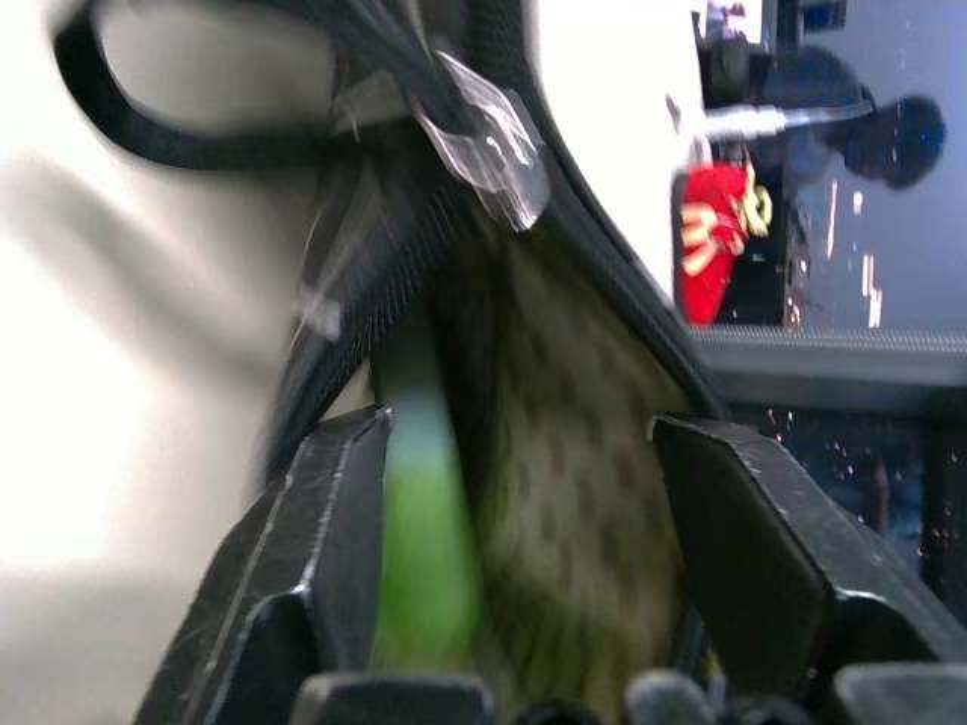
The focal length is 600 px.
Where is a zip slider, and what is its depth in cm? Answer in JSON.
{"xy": [499, 159], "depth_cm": 9.1}
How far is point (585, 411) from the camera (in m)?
0.121
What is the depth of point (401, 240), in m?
0.099
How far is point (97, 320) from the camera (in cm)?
11.9
